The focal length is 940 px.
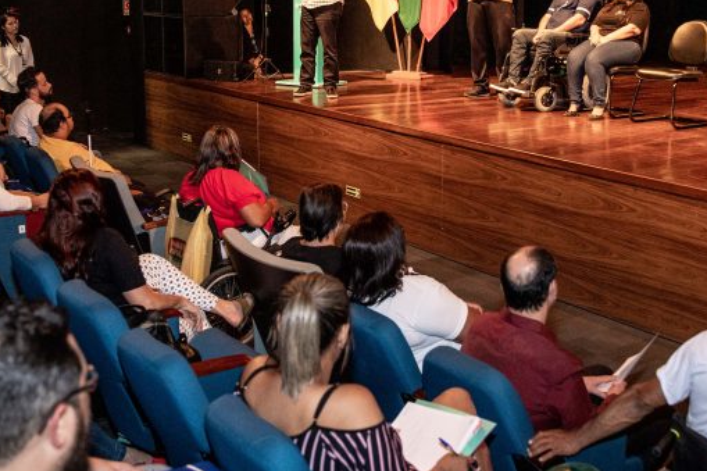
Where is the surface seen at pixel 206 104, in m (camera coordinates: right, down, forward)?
(-1.29, -1.15, 8.25)

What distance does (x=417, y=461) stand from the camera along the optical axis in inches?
85.5

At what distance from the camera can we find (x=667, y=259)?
4288 millimetres

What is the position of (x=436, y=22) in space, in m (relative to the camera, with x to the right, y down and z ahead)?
(0.77, -1.96, 8.51)

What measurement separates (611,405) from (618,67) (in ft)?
14.2

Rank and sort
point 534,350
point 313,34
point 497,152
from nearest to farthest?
point 534,350, point 497,152, point 313,34

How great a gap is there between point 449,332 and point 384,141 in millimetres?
3255

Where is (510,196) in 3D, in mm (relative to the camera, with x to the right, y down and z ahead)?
(859, -214, 5086)

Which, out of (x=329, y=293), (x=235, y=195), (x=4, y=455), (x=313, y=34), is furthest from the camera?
(x=313, y=34)

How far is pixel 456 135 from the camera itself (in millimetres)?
5486

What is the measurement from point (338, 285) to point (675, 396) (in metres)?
0.86

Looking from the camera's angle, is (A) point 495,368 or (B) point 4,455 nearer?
(B) point 4,455

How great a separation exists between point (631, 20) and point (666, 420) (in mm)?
3982

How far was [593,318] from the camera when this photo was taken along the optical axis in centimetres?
459

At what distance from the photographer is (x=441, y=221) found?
18.5 feet

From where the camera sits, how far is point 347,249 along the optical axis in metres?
2.88

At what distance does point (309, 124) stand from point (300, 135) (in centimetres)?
14

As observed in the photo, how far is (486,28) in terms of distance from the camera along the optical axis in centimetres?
765

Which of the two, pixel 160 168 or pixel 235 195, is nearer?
pixel 235 195

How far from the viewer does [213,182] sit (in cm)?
415

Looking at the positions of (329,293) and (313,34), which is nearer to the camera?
(329,293)

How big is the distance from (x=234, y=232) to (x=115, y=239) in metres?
0.40

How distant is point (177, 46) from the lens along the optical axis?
8787mm
